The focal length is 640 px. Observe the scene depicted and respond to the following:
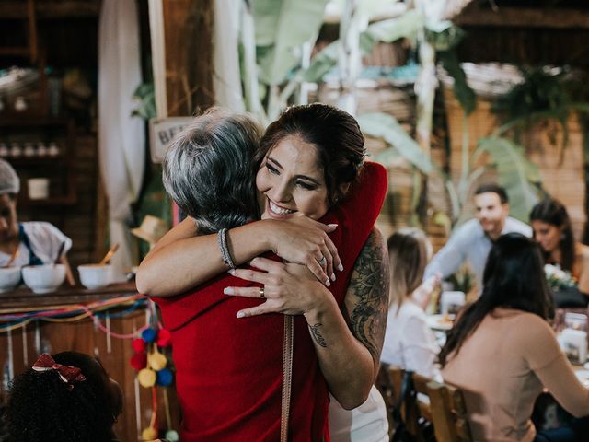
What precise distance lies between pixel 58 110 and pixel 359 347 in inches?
211

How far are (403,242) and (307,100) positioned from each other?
303cm

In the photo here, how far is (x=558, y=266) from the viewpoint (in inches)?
172

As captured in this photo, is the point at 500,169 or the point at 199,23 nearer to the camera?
the point at 199,23

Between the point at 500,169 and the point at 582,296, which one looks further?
the point at 500,169

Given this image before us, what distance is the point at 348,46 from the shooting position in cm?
544

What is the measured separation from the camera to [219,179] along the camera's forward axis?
145cm

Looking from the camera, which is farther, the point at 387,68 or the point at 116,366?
the point at 387,68

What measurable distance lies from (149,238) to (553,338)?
5.99ft

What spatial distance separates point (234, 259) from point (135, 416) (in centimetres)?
166

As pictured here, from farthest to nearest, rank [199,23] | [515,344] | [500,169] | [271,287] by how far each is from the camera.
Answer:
1. [500,169]
2. [199,23]
3. [515,344]
4. [271,287]

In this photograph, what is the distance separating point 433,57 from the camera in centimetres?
573

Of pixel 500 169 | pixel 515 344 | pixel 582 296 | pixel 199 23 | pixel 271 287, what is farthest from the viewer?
pixel 500 169

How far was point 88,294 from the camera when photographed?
273 centimetres

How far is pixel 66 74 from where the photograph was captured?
600 centimetres

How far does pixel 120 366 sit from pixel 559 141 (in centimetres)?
540

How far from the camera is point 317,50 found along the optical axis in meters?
6.11

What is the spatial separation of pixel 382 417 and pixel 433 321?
95.0 inches

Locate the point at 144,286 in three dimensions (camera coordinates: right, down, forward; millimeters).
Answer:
(-349, 152, 1482)

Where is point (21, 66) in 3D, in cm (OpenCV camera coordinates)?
(-255, -144, 599)

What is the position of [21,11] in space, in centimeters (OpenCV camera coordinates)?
(-236, -181, 554)

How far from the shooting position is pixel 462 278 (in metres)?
6.05

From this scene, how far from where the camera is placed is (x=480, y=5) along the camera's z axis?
6.10 m
